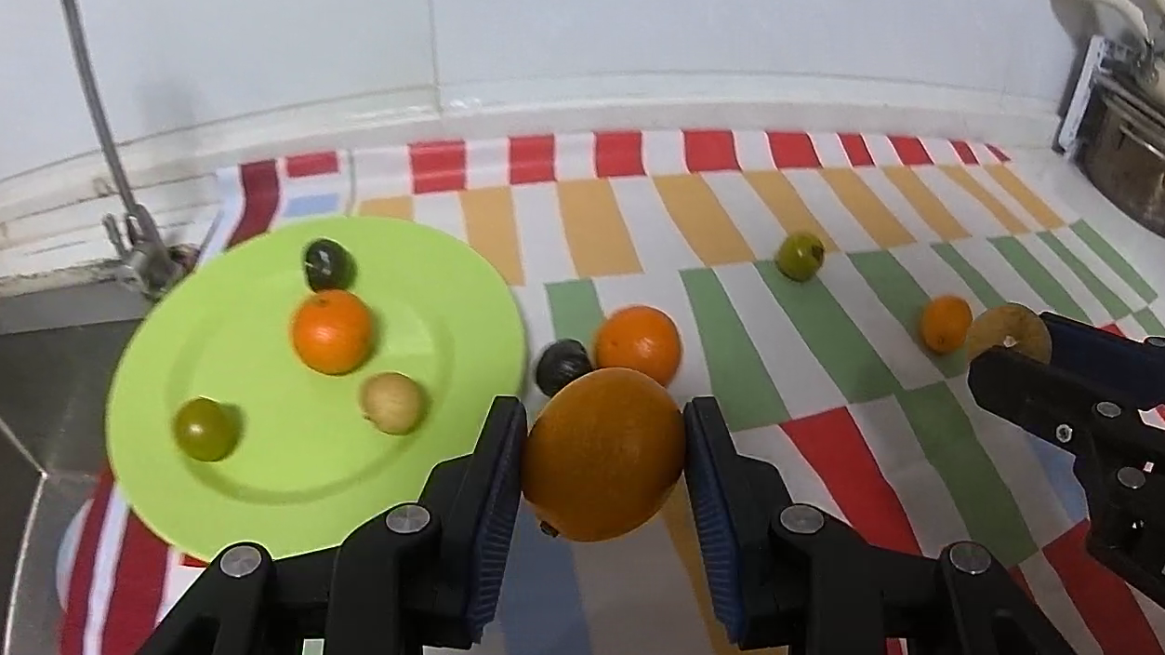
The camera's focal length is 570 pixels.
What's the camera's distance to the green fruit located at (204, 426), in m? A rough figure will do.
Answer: approx. 0.19 metres
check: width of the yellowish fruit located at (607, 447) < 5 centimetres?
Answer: yep
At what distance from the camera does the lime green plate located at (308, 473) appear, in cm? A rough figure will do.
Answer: approx. 21 centimetres
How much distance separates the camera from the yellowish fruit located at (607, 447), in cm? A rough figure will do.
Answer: approx. 10 centimetres
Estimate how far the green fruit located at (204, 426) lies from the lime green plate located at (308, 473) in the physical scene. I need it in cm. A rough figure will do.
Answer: approx. 5 centimetres
